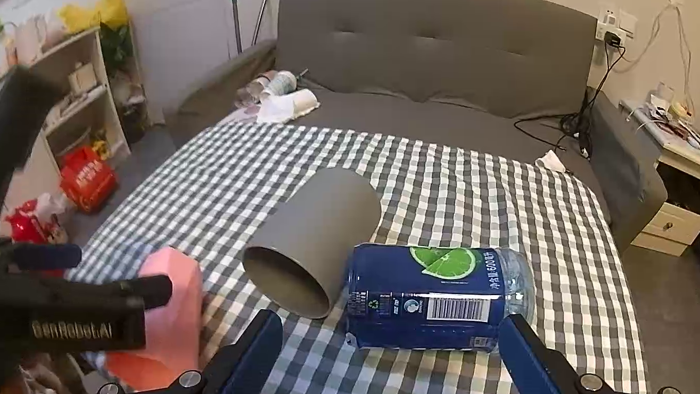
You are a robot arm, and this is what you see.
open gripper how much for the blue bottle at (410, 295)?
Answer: Approximately 6.0cm.
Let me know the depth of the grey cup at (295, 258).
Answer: Its depth is about 17.7cm.
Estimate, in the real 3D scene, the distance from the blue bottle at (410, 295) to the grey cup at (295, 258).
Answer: Looks like 6.9cm.
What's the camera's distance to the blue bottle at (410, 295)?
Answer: The blue bottle at (410, 295) sits about 16.9cm away.
